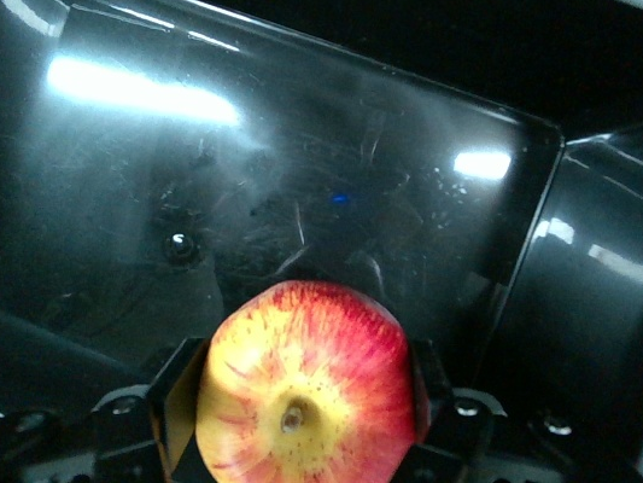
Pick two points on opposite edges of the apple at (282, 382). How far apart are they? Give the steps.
Real span ≈ 6.2 cm
Edge pixels: (202, 382), (411, 382)
Span in pixels = 411 − 202 = 209 px
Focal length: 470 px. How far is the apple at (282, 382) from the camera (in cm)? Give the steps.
Depth = focal length × real span ÷ span in pixels = 470 × 6.2 ÷ 209 = 13.9 cm
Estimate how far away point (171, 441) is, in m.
0.121
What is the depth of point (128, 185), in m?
0.214
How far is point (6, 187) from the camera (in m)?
0.217
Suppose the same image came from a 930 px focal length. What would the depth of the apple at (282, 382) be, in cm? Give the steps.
Depth = focal length × real span ÷ span in pixels = 930 × 6.2 ÷ 209 = 27.6 cm
